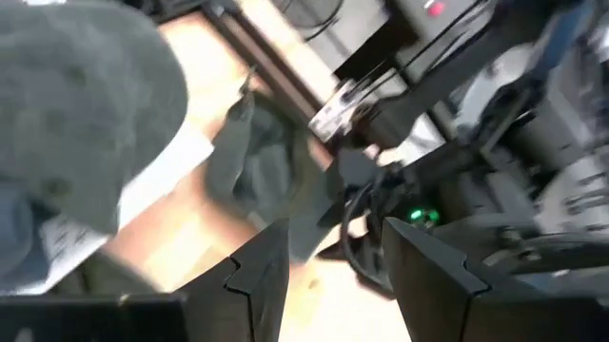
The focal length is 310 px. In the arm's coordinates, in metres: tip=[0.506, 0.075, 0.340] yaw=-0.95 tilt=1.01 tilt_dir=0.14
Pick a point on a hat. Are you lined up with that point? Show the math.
Hat: at (93, 98)
Where the gripper would land if lowered straight down: (141, 305)
Offset right in the image ≈ -0.091 m
Offset up in the image ≈ 0.089 m
Image right, in the arm's axes = (cos(yaw), sin(yaw)) = (cos(-0.95), sin(-0.95)) = (0.582, -0.813)
Image up, in the arm's axes = (-sin(yaw), cos(yaw)) = (0.813, 0.582)
Move = offset right × image right + offset up × image up = -0.091 × (0.582, -0.813) + 0.089 × (0.813, 0.582) = (0.019, 0.126) m
Goal = tip + move = (0.506, 0.075) + (0.019, 0.126) = (0.525, 0.201) m
Distance to move = √(0.019² + 0.126²) = 0.127 m
Lined up (within 0.02 m)? 0.127 ≥ 0.02, so no
